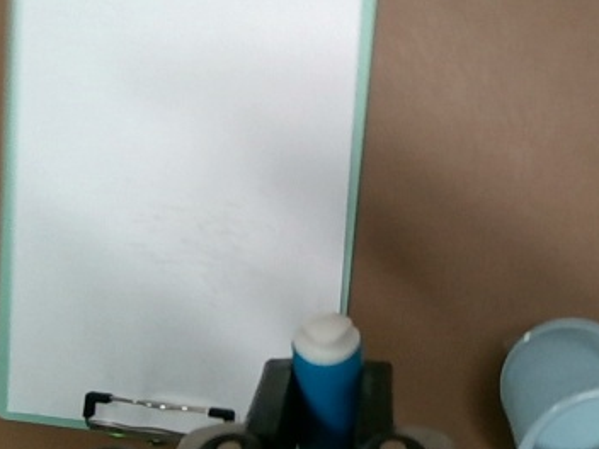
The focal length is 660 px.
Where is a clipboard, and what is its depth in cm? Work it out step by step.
Pixel: (188, 85)
Edges: (4, 173), (356, 199)
Size in pixels = √((356 − 4)² + (199 − 173)²) = 353 px
Actual size ≈ 22.1 cm
Distance = focal length × actual size ÷ size in pixels = 660 × 22.1 ÷ 353 = 41.3 cm
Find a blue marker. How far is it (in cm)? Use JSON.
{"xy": [327, 352], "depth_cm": 14.6}
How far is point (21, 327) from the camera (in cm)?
41.5
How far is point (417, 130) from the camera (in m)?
0.39
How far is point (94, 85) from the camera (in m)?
0.40
